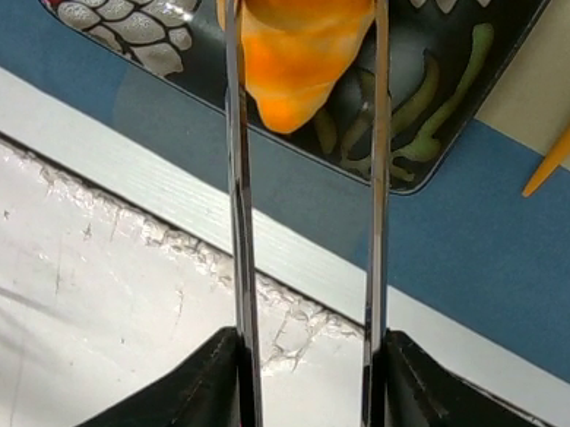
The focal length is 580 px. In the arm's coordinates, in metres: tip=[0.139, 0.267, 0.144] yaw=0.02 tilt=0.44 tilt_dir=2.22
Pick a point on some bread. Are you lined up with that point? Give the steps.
Bread: at (301, 12)
Going straight down, the gripper lands at: (385, 179)
Offset right in the picture ≈ -0.026 m
Offset up in the picture ≈ 0.069 m
Picture right, in the arm's axes = (cos(yaw), sin(yaw)) = (cos(0.02), sin(0.02)) = (1.000, 0.020)
Picture up, in the arm's axes = (-sin(yaw), cos(yaw)) = (-0.020, 1.000)
Move = offset right × picture right + offset up × picture up = -0.026 × (1.000, 0.020) + 0.069 × (-0.020, 1.000) = (-0.027, 0.068) m
Goal = tip + move = (0.139, 0.267) + (-0.027, 0.068) = (0.112, 0.335) m
Length of the move = √((-0.027)² + 0.068²) = 0.073 m
Lined up (within 0.02 m)? 0.073 ≥ 0.02, so no
